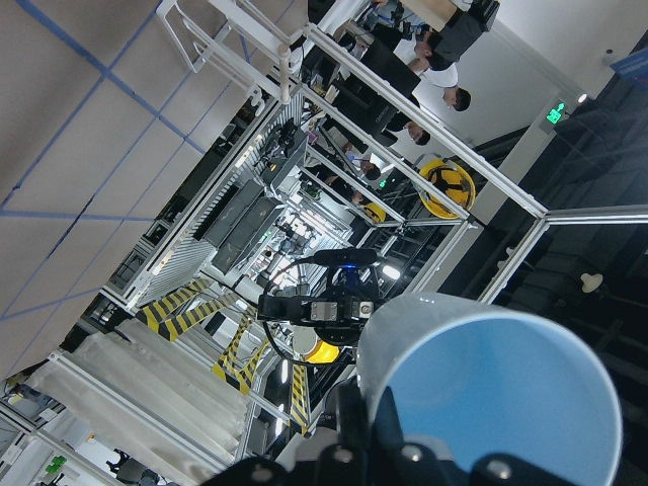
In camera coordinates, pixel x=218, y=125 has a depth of 1.27m.
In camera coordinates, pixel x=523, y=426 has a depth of 0.17m.
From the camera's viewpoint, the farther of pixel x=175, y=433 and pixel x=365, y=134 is pixel x=365, y=134.
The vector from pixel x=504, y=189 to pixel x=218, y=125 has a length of 0.84m.
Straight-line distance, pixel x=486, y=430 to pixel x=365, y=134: 1.84m.
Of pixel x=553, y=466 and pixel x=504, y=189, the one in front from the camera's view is pixel x=553, y=466.
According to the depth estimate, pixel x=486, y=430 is 0.19m from the camera.
